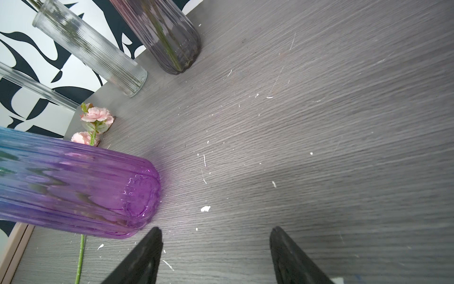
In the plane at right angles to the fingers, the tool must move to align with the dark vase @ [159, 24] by 92 mm to the left and 133 mm up.
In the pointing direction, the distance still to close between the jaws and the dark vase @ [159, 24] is 243 mm.
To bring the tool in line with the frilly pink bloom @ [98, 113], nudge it left.
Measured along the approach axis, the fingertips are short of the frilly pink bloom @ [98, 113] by 324 mm.
